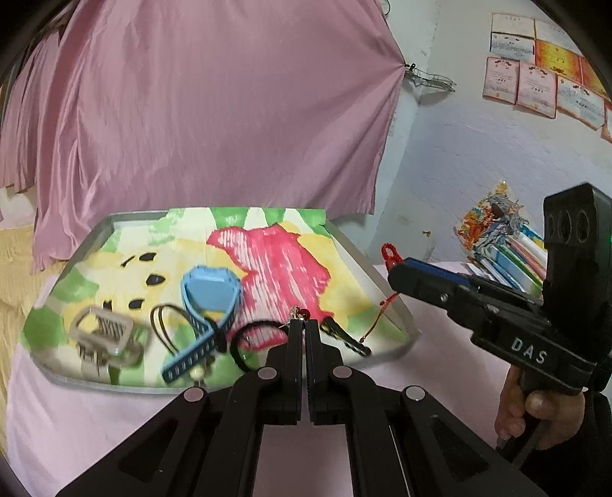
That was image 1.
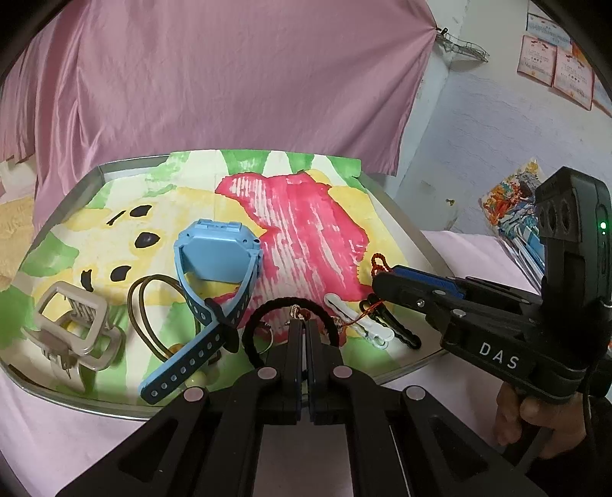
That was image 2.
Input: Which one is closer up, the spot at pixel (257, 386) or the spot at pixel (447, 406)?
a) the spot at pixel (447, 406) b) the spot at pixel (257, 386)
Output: b) the spot at pixel (257, 386)
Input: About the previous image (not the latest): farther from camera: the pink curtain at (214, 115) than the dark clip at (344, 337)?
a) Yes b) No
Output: a) Yes
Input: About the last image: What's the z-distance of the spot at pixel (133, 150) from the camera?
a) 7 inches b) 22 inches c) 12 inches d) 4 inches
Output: b) 22 inches
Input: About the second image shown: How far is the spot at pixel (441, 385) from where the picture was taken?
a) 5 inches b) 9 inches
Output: a) 5 inches
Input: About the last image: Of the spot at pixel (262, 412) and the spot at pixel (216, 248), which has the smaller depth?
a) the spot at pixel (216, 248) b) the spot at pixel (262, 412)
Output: b) the spot at pixel (262, 412)
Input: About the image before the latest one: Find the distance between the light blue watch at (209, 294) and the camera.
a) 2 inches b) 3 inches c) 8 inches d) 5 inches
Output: c) 8 inches
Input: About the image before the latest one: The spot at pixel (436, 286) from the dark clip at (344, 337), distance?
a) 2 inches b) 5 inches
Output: b) 5 inches
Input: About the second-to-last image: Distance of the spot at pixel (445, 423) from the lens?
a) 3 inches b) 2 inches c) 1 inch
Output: b) 2 inches
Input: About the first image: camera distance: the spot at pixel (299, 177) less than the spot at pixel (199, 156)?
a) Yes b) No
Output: b) No
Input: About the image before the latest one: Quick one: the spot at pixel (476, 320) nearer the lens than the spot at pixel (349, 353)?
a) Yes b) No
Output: a) Yes
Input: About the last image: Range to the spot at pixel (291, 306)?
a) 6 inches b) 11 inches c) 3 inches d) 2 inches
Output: a) 6 inches
